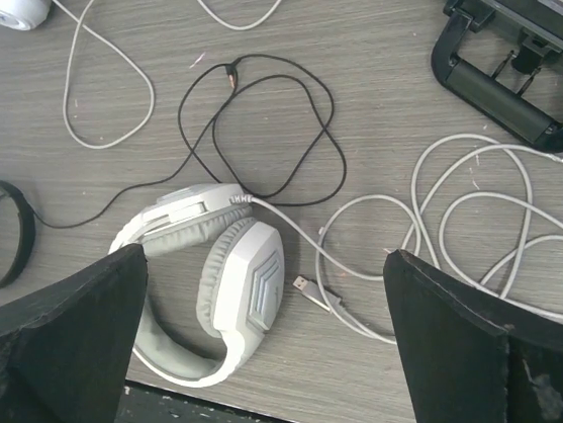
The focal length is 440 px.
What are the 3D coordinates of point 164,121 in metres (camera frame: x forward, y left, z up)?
(0.506, 0.137, 0.104)

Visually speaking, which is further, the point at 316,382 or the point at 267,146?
the point at 267,146

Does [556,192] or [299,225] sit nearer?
[556,192]

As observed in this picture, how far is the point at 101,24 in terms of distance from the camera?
549mm

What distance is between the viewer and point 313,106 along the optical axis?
434 millimetres

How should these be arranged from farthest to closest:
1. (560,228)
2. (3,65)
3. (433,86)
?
1. (3,65)
2. (433,86)
3. (560,228)

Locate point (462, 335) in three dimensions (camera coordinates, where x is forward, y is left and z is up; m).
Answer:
(0.091, -0.037, -0.025)

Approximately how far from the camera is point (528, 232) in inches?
14.39

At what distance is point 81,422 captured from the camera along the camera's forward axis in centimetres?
9.9

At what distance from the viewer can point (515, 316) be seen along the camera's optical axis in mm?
88

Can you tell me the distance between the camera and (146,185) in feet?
1.680

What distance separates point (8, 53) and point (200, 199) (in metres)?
0.451

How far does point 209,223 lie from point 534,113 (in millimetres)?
278

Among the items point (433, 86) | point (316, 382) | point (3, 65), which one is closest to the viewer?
point (433, 86)

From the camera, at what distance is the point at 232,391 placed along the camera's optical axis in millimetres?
461

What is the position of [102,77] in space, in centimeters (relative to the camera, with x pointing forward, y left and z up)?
(54.5, 22.7, 17.0)

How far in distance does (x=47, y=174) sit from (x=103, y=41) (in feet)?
0.623

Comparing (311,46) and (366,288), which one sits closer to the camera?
(366,288)

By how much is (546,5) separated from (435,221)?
0.608 feet

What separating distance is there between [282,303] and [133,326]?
0.316 m

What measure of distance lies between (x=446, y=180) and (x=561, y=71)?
121 millimetres

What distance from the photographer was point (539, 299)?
361 millimetres

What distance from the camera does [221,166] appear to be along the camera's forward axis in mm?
476
